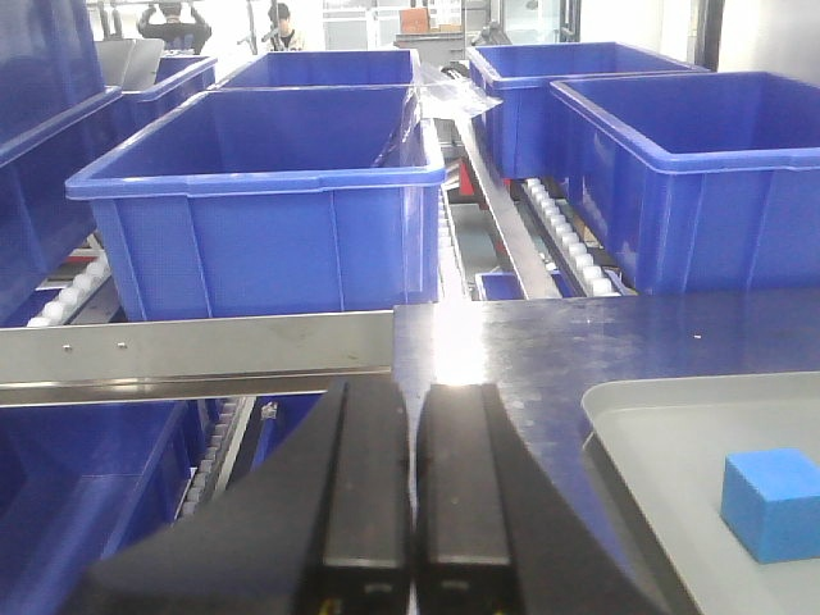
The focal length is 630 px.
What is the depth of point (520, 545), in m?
0.08
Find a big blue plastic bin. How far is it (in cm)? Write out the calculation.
Location: (258, 201)
Edge pixels: (94, 209), (437, 192)
Size in pixels = sqrt((437 - 94)^2 + (209 - 192)^2) = 343 px
Real size: about 32.0 cm
Depth = focal length * real size / size in pixels = 630 * 32.0 / 343 = 58.8 cm
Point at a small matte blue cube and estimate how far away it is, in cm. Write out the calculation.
Location: (770, 506)
Edge pixels: (770, 450), (770, 561)
Size in pixels = 561 - 450 = 111 px
Real size: about 5.0 cm
Depth = focal length * real size / size in pixels = 630 * 5.0 / 111 = 28.4 cm
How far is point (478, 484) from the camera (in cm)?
8.8
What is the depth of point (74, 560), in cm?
103.8
